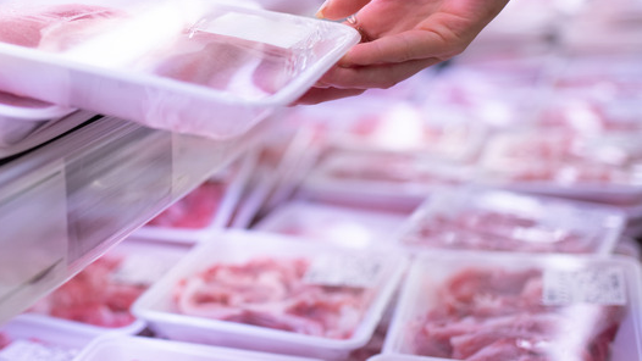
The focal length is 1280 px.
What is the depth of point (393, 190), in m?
1.184
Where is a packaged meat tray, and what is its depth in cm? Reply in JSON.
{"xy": [104, 50], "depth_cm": 63.9}
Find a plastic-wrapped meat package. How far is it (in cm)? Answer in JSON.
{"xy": [512, 223], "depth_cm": 108.4}
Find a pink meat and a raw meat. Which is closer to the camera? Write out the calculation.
Pink meat: at (497, 234), depth: about 106.0 cm
Raw meat: at (274, 299), depth: about 92.6 cm
Comparison: 92.6 < 106.0
Answer: raw meat
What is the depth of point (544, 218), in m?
1.095
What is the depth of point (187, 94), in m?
0.604
